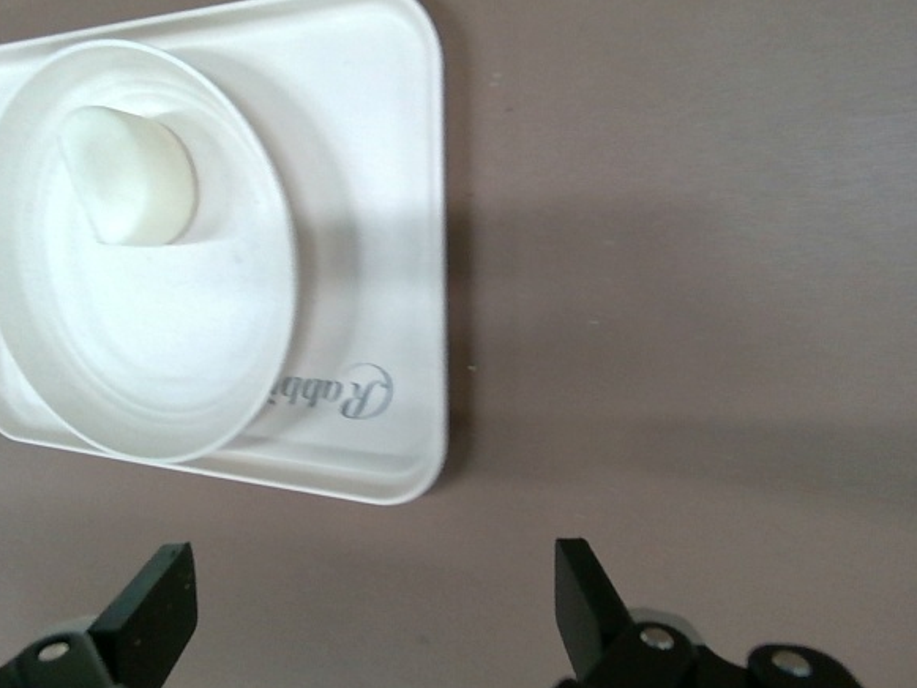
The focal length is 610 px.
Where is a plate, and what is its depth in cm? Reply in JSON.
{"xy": [153, 346], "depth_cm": 32.5}
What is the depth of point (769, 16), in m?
0.201
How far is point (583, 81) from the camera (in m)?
0.226
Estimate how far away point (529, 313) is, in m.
0.250
